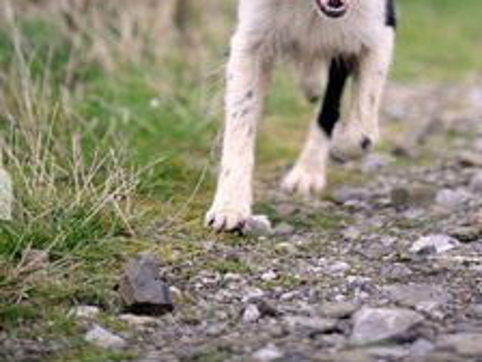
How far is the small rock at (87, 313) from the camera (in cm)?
618.9
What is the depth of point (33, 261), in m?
6.494
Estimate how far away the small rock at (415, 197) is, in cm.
847.7
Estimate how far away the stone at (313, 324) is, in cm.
606.6
